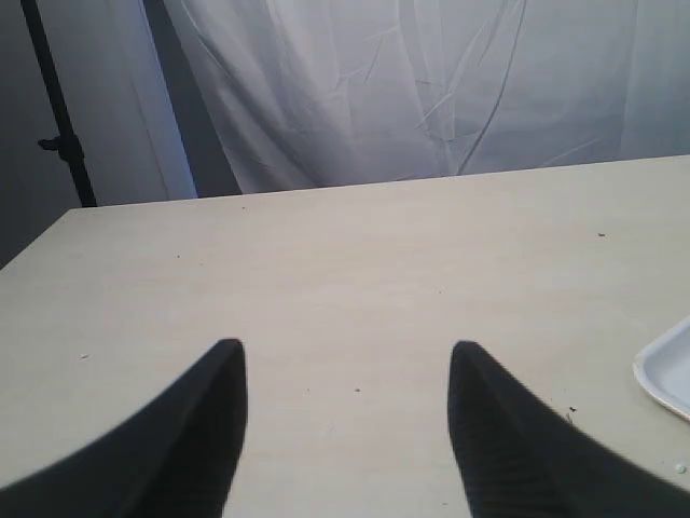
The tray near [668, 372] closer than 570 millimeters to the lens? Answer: yes
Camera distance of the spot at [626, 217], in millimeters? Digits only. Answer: 538
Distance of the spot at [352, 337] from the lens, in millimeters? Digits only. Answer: 423
